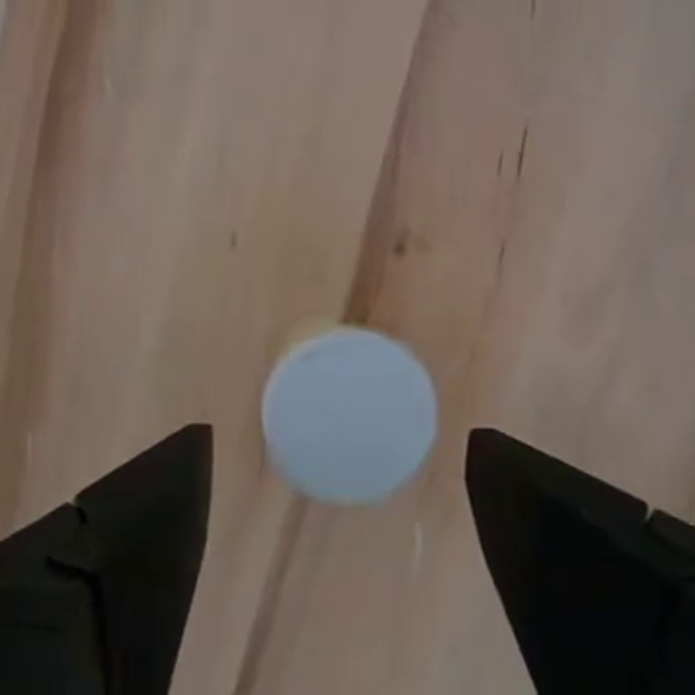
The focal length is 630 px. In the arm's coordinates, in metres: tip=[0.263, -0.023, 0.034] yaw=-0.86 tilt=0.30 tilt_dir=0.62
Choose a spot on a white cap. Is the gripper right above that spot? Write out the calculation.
White cap: pixel (348, 389)
Where the gripper would land: (351, 461)
Gap right in the image ≈ -0.002 m
Gap up in the image ≈ 0.013 m
Image right, in the arm's axes = (cos(yaw), sin(yaw)) = (cos(-0.86), sin(-0.86)) = (0.652, -0.758)
Image up, in the arm's axes = (-sin(yaw), cos(yaw)) = (0.758, 0.652)
Move = gap right × image right + gap up × image up = -0.002 × (0.652, -0.758) + 0.013 × (0.758, 0.652) = (0.009, 0.010) m
Goal = tip + move = (0.263, -0.023) + (0.009, 0.010) = (0.272, -0.013) m
Distance to move = √(0.009² + 0.010²) = 0.013 m
Lined up (within 0.02 m)? 0.013 < 0.02, so yes
